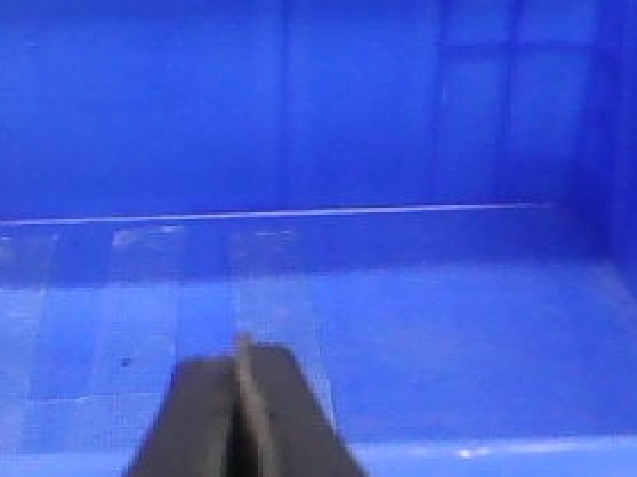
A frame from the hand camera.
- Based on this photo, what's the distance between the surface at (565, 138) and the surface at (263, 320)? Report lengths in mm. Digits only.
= 145
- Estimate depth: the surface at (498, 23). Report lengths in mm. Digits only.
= 429
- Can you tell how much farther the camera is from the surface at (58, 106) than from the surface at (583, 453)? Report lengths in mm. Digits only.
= 278
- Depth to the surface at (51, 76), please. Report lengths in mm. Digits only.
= 424
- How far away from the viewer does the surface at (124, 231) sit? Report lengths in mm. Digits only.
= 455
